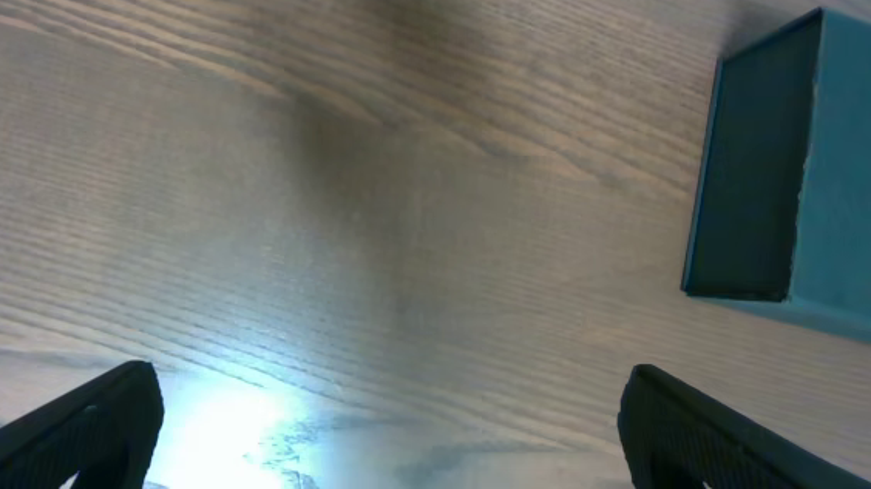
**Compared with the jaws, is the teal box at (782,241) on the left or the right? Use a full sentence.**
Relative to the gripper, the teal box at (782,241) is on the right.

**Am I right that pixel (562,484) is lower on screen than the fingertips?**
Yes.

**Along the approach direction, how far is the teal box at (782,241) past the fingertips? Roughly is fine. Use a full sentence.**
The along-axis distance from the fingertips to the teal box at (782,241) works out to 18 centimetres.

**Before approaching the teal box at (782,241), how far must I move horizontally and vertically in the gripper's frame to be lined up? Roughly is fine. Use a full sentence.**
It's 23 centimetres right and 7 centimetres down in the gripper's frame.

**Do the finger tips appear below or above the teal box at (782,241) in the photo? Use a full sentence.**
The finger tips appear below the teal box at (782,241) in the photo.

